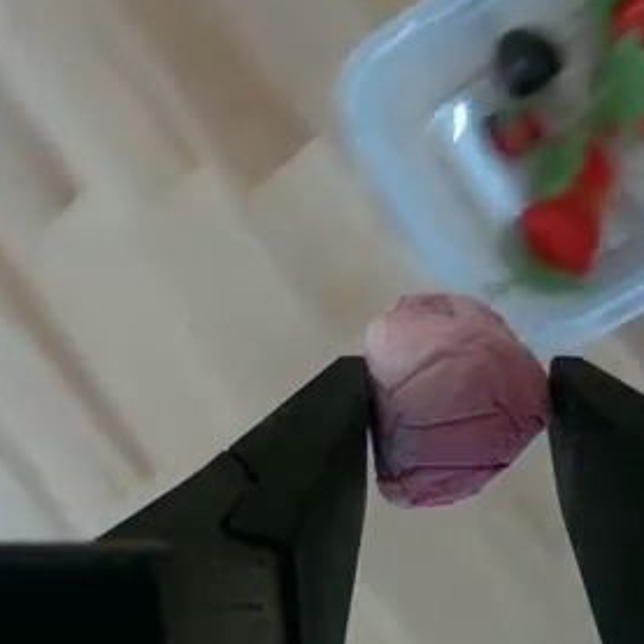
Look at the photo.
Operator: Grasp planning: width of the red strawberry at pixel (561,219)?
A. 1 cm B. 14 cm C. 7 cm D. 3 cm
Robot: D.
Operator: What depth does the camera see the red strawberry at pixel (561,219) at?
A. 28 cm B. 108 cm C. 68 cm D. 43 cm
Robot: A.
